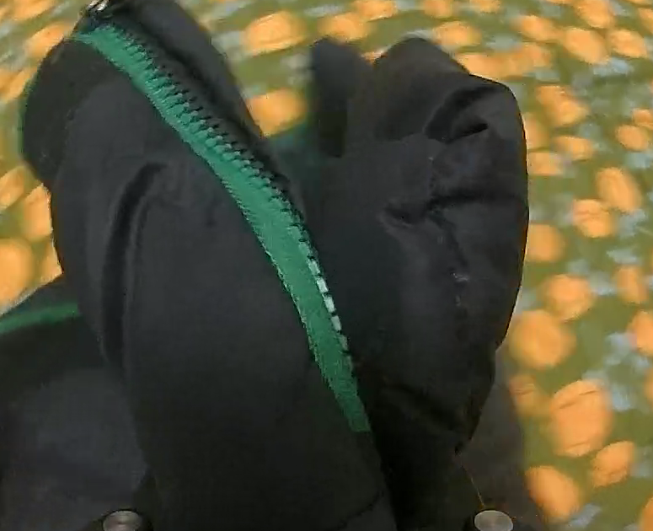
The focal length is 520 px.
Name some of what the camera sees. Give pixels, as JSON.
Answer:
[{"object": "bunched black jacket", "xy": [274, 275]}]

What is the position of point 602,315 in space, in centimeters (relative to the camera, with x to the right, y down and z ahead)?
(21.0, 3.5, 35.3)

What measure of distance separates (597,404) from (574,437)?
3.1 centimetres

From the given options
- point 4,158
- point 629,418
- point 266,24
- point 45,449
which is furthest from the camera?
point 266,24

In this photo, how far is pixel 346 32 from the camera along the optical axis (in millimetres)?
440

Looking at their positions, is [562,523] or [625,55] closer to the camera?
[562,523]

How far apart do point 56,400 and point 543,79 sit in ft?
1.581

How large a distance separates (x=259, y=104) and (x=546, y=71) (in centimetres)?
27.5

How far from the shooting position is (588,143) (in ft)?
1.372

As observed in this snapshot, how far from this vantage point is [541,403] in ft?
1.061

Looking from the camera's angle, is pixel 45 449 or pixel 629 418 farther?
pixel 629 418

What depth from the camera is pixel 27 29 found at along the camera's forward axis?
0.424 m

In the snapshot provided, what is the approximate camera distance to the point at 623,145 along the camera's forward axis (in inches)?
16.43

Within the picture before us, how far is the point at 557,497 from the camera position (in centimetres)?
29.9

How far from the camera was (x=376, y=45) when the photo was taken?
436 millimetres

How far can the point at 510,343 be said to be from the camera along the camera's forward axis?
339 millimetres

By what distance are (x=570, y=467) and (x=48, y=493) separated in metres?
0.339

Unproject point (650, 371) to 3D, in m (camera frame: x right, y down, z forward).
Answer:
(0.249, 0.077, 0.336)
